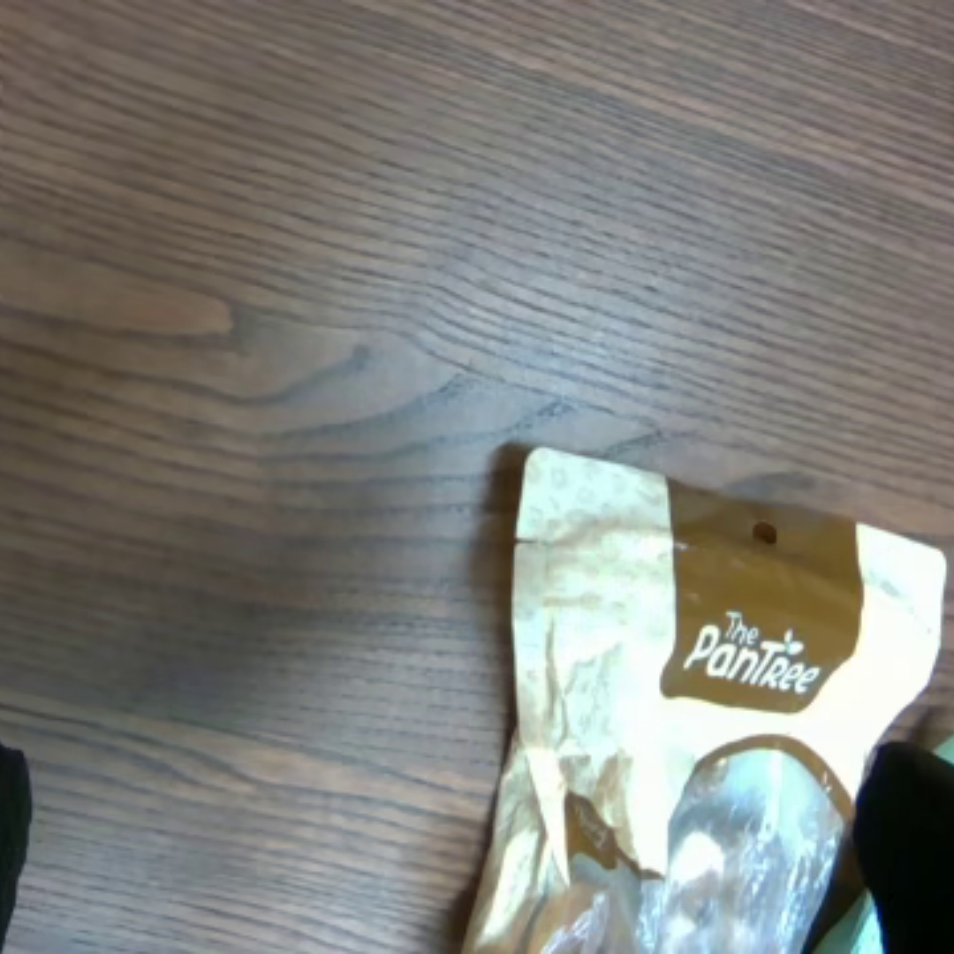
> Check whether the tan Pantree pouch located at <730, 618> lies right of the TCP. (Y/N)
Y
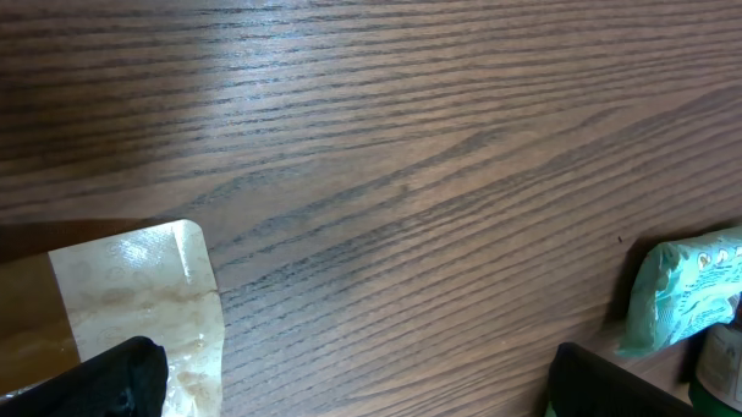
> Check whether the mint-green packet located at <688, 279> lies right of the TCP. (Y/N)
Y
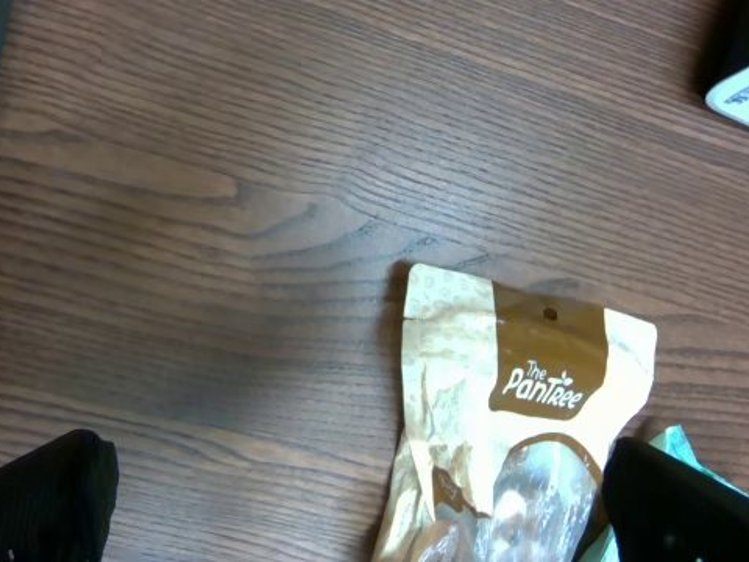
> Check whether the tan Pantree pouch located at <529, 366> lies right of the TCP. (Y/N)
Y
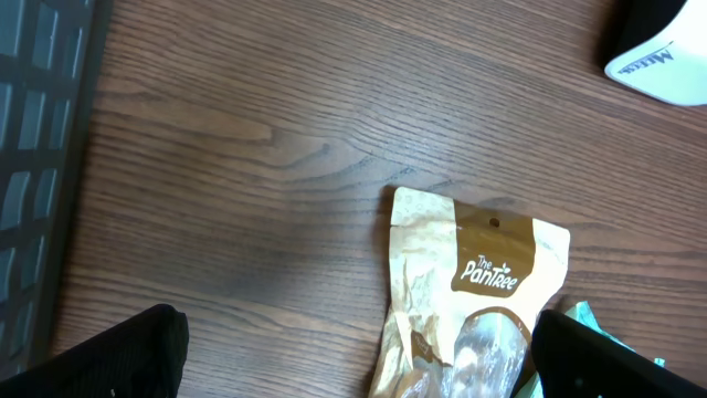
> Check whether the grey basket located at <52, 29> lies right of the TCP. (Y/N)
N
